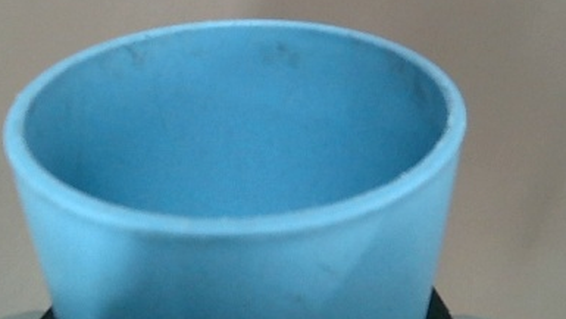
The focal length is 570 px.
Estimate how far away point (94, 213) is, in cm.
10.3
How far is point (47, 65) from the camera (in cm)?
53.3
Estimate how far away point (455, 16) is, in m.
0.557
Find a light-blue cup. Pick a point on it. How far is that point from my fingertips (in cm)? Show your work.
Where the fingertips would meet: at (256, 295), depth ≈ 16.4 cm
Light-blue cup: at (234, 184), depth ≈ 19.9 cm
Forward = object depth - fingertip depth = 19.9 - 16.4 = 3.5 cm
Right of the fingertips ≈ -1.0 cm
Down from the fingertips ≈ -2.6 cm
Straight-line distance = √(forward² + right² + down²) = √(3.5² + (-1.0)² + (-2.6)²) = 4.5 cm
